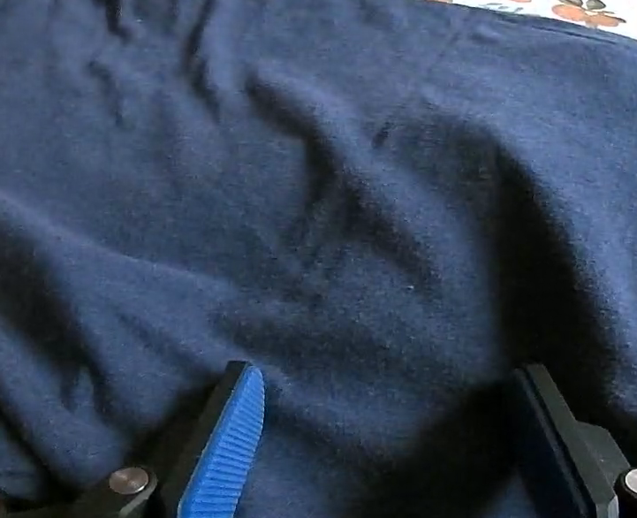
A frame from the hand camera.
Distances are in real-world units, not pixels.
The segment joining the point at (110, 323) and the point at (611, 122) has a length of 6.4 inches.
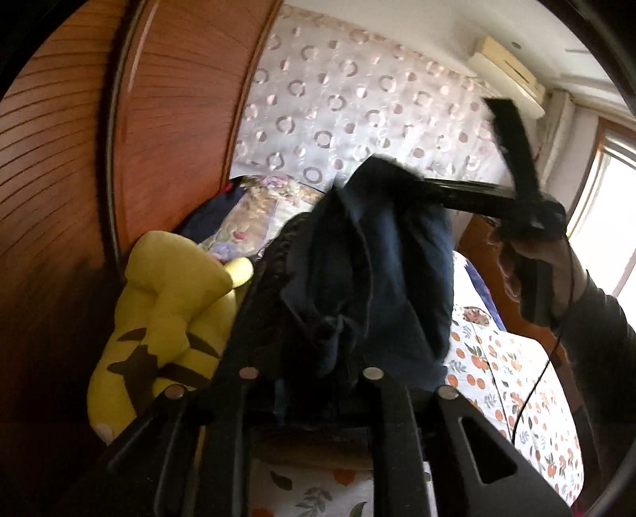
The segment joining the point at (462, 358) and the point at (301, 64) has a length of 79.0 inches.
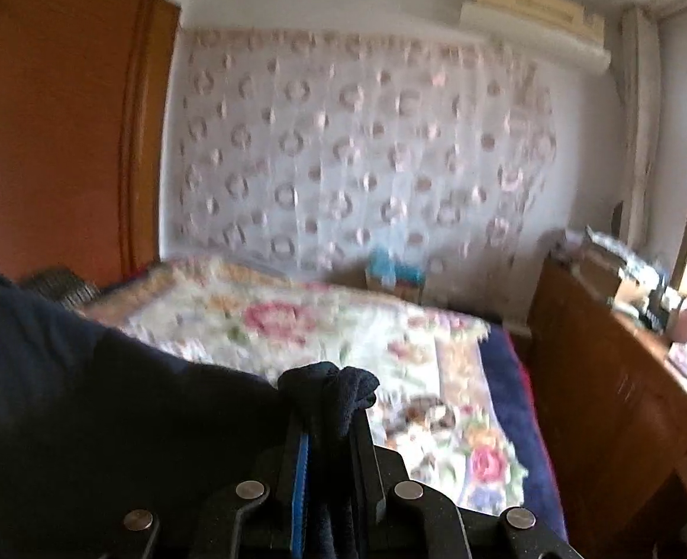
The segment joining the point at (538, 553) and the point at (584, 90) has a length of 96.1 inches.
